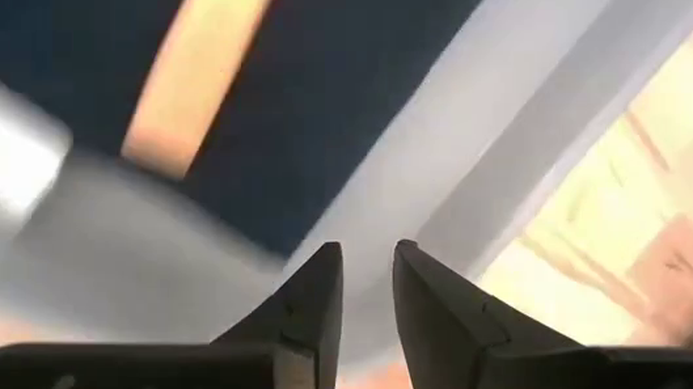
Range to the orange-handled utensil at pixel (208, 49)?
~10.6 centimeters
I need to know which of point (359, 60) and point (691, 63) is farther from the camera.
point (691, 63)
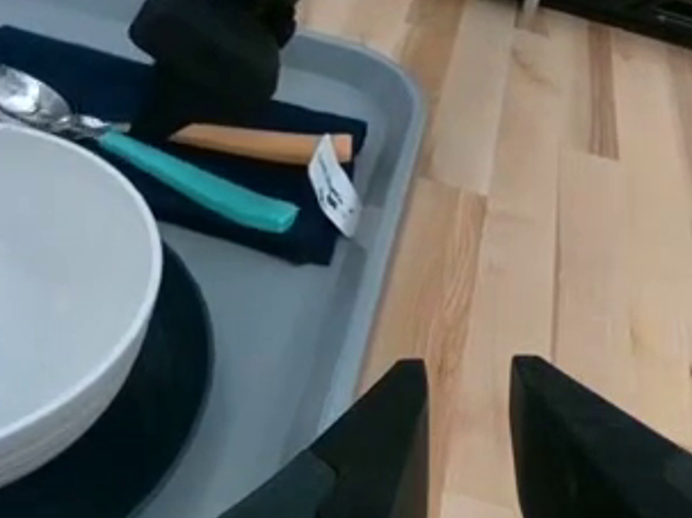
Range to the teal-handled spoon at pixel (165, 158)?
~39.2 centimeters
I need to know which of point (213, 190) and point (211, 69) is farther from the camera.
point (213, 190)
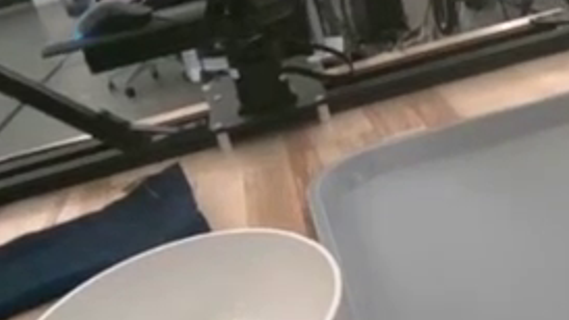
Range to point (90, 296)?
~34.6 centimeters
I need to know which of point (254, 46) and point (551, 192) is farther from the camera.
point (254, 46)
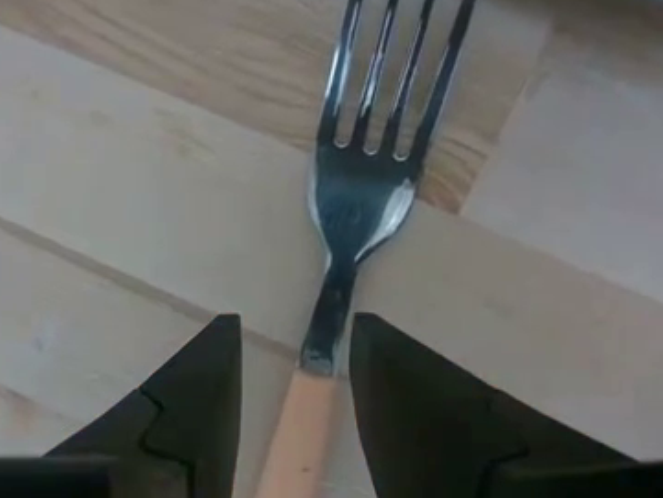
Range to the fork at pixel (357, 175)?
~13.2 centimeters
